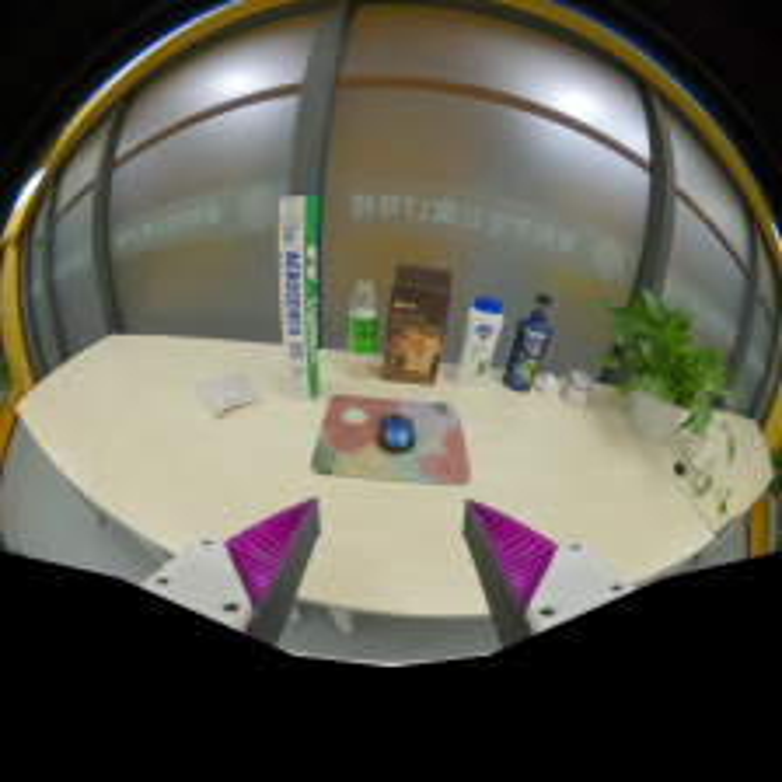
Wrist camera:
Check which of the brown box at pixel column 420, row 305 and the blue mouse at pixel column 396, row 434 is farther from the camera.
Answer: It would be the brown box.
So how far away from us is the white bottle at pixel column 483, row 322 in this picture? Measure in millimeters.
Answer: Around 598mm.
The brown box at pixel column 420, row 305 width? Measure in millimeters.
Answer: Just about 111mm.
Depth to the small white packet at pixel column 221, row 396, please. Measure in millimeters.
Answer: Roughly 539mm.
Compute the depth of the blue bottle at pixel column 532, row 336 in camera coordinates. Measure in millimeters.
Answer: It's roughly 609mm from the lens.
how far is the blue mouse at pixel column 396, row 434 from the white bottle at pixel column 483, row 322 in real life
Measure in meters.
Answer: That's roughly 0.297m.
